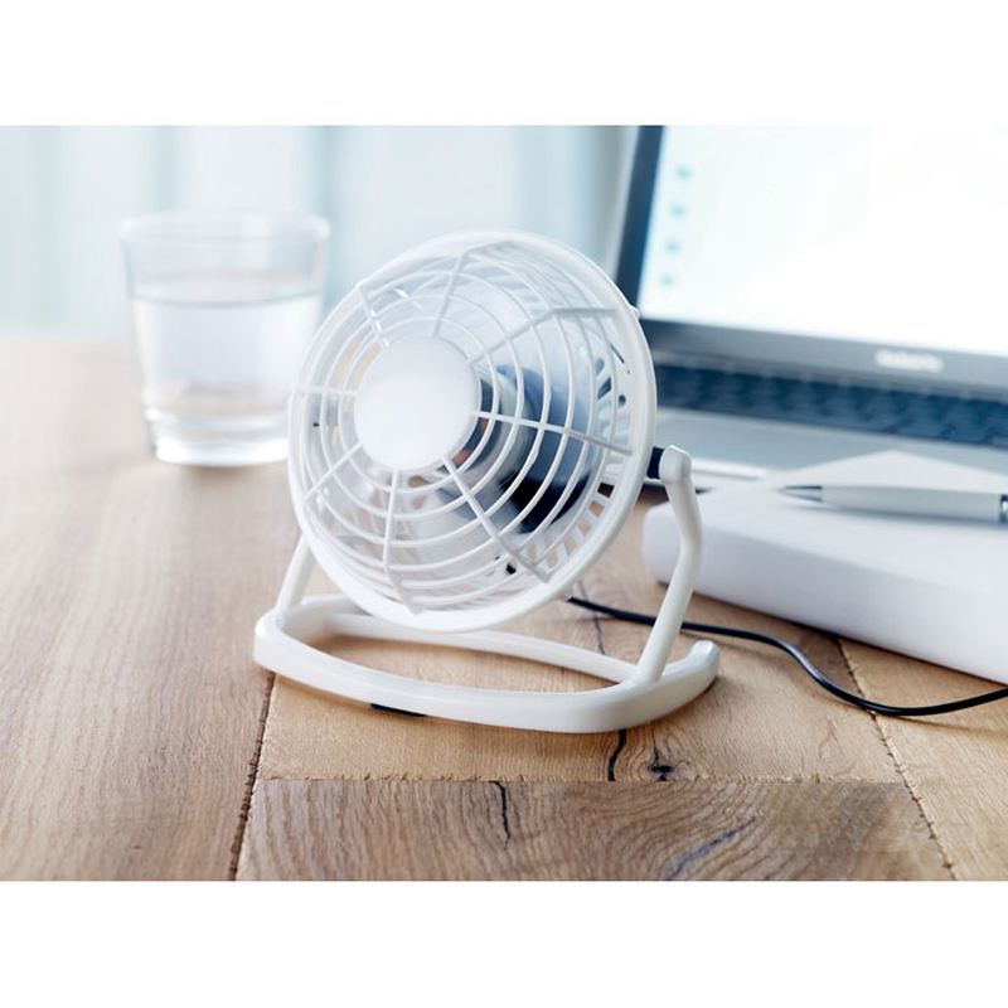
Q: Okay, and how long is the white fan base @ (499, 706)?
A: 12.8cm end to end.
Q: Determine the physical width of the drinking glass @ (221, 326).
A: Somewhere near 7.0cm.
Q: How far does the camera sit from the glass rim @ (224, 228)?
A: About 78.9cm from the camera.
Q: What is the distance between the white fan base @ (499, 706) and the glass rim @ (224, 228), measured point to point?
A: They're about 32.0cm apart.
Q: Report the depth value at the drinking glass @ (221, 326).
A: Approximately 76.4cm.
